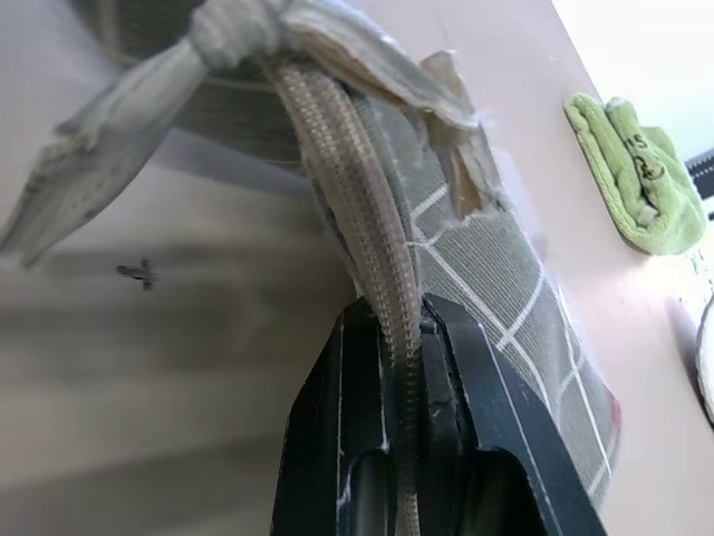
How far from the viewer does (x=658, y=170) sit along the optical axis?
0.35 m

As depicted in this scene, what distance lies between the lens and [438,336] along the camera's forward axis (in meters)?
0.07

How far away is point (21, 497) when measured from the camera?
0.07 m

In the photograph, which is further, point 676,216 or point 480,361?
point 676,216

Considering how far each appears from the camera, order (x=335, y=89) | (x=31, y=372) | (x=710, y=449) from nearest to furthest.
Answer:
(x=335, y=89)
(x=31, y=372)
(x=710, y=449)

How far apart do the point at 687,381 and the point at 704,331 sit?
0.04 metres

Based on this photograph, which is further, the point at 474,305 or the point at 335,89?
the point at 474,305

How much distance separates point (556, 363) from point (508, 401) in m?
0.08

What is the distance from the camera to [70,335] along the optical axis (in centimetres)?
8.9

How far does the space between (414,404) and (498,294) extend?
0.06 meters

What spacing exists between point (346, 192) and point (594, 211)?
331mm

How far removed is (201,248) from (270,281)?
0.02m

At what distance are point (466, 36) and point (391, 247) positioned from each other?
0.980 feet

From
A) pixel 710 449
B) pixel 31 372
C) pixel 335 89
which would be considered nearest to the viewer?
pixel 335 89

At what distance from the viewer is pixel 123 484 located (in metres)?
0.08

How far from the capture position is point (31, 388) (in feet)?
0.27

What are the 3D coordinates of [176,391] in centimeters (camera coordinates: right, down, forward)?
(-3.9, 2.8, 9.7)

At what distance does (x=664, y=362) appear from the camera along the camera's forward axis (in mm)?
300

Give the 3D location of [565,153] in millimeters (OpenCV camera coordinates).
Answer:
(170, -90, 346)

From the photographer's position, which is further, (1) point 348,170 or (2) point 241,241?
(2) point 241,241

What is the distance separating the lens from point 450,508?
0.06 meters

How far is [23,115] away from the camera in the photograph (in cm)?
9.9

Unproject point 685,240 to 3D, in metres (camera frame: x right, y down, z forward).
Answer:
(0.279, -0.022, 0.363)
